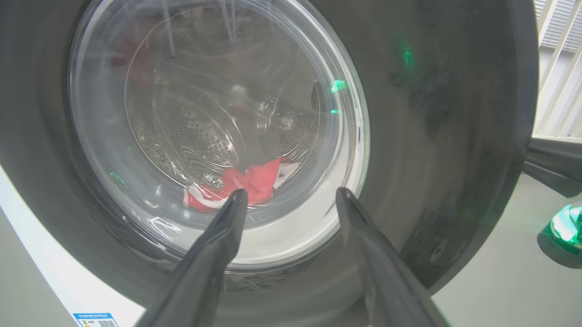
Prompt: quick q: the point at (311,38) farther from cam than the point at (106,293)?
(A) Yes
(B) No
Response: B

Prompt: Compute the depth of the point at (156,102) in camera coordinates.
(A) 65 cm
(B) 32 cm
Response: B

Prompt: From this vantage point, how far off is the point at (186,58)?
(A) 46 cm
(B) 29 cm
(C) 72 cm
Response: B

